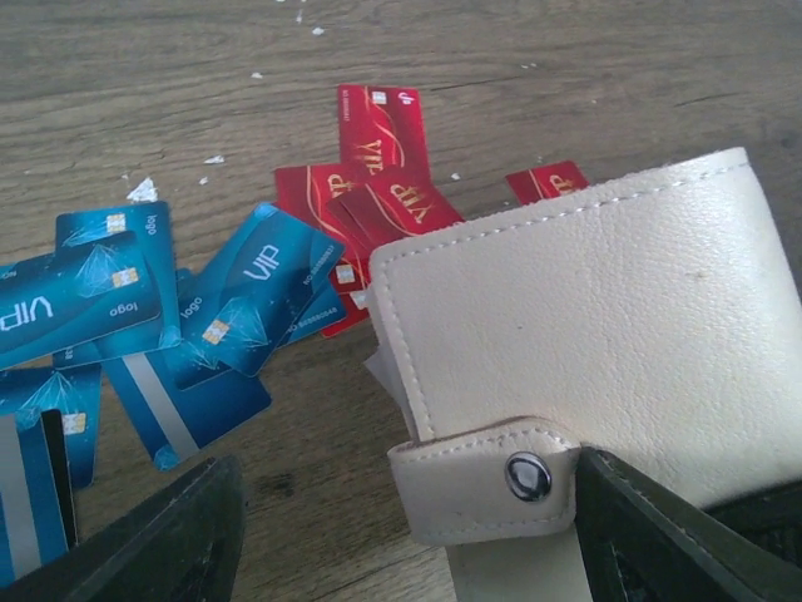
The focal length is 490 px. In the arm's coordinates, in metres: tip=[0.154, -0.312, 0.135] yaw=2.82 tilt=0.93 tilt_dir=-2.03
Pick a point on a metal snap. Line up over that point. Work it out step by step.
Metal snap: pixel (528, 475)
Where the gripper would land: (404, 488)
Gap right in the picture ≈ 0.022 m
Gap up in the picture ≈ 0.001 m
Picture right, in the arm's axes = (cos(yaw), sin(yaw)) = (cos(2.82), sin(2.82)) = (-0.949, 0.316)
Picture up, in the arm's axes = (-sin(yaw), cos(yaw)) = (-0.316, -0.949)
Move = gap right · picture right + gap up · picture up = 0.022 · (-0.949, 0.316) + 0.001 · (-0.316, -0.949) = (-0.021, 0.006) m
Goal = tip + move = (0.154, -0.312) + (-0.021, 0.006) = (0.133, -0.306) m
Distance to move = √((-0.021)² + 0.006²) = 0.022 m
Already lined up (within 0.02 m)? 0.022 ≥ 0.02, so no
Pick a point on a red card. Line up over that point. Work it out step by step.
Red card: pixel (382, 134)
Where the gripper would land: (404, 488)
Gap right in the picture ≈ 0.008 m (measured in the arm's xy plane; from this camera angle, the point appears left of the landing spot)
Gap up in the picture ≈ 0.224 m
Picture right, in the arm's axes = (cos(yaw), sin(yaw)) = (cos(2.82), sin(2.82)) = (-0.949, 0.316)
Picture up, in the arm's axes = (-sin(yaw), cos(yaw)) = (-0.316, -0.949)
Move = gap right · picture right + gap up · picture up = 0.008 · (-0.949, 0.316) + 0.224 · (-0.316, -0.949) = (-0.078, -0.210) m
Goal = tip + move = (0.154, -0.312) + (-0.078, -0.210) = (0.076, -0.522) m
Distance to move = √((-0.078)² + (-0.210)²) = 0.224 m
Already lined up (within 0.02 m)? 0.224 ≥ 0.02, so no
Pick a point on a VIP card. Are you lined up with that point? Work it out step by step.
VIP card: pixel (31, 391)
Where the gripper would land: (404, 488)
Gap right in the picture ≈ -0.143 m
Gap up in the picture ≈ 0.052 m
Picture right, in the arm's axes = (cos(yaw), sin(yaw)) = (cos(2.82), sin(2.82)) = (-0.949, 0.316)
Picture up, in the arm's axes = (-sin(yaw), cos(yaw)) = (-0.316, -0.949)
Move = gap right · picture right + gap up · picture up = -0.143 · (-0.949, 0.316) + 0.052 · (-0.316, -0.949) = (0.119, -0.095) m
Goal = tip + move = (0.154, -0.312) + (0.119, -0.095) = (0.273, -0.407) m
Distance to move = √(0.119² + (-0.095)²) = 0.152 m
Lined up (within 0.02 m)? 0.152 ≥ 0.02, so no
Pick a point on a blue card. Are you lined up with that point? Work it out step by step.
Blue card: pixel (70, 297)
Where the gripper would land: (404, 488)
Gap right in the picture ≈ -0.139 m
Gap up in the picture ≈ 0.097 m
Picture right, in the arm's axes = (cos(yaw), sin(yaw)) = (cos(2.82), sin(2.82)) = (-0.949, 0.316)
Picture up, in the arm's axes = (-sin(yaw), cos(yaw)) = (-0.316, -0.949)
Move = gap right · picture right + gap up · picture up = -0.139 · (-0.949, 0.316) + 0.097 · (-0.316, -0.949) = (0.101, -0.136) m
Goal = tip + move = (0.154, -0.312) + (0.101, -0.136) = (0.255, -0.448) m
Distance to move = √(0.101² + (-0.136)²) = 0.169 m
Lined up (within 0.02 m)? 0.169 ≥ 0.02, so no
